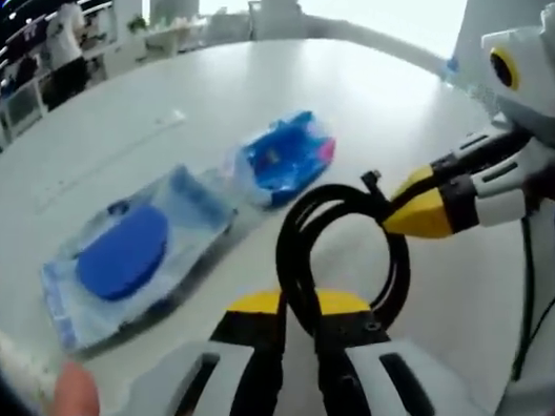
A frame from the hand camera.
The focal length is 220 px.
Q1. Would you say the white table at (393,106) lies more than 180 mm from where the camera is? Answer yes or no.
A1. Yes.

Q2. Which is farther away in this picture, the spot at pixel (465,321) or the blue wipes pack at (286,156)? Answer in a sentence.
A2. The blue wipes pack at (286,156) is the more distant one.

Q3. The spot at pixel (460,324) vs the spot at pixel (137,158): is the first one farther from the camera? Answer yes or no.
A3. No.

